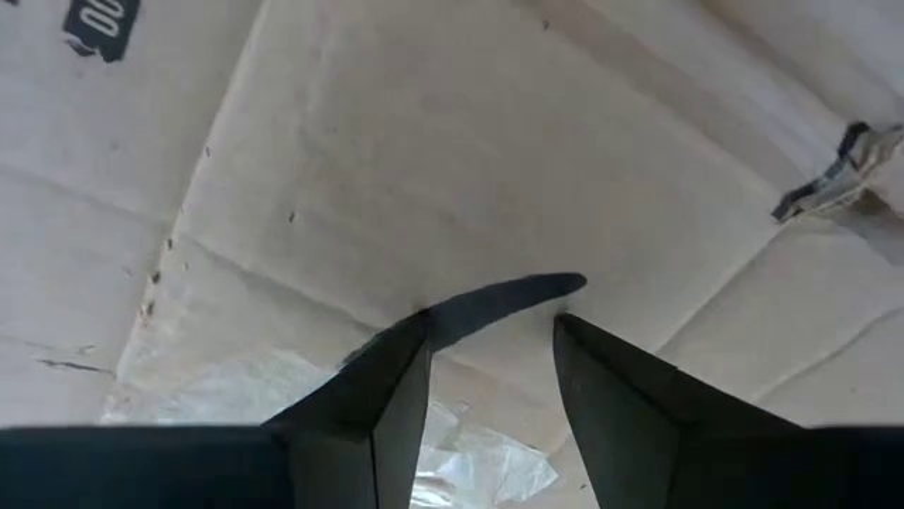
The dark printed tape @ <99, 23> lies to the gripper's left.
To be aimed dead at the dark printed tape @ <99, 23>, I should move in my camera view up.
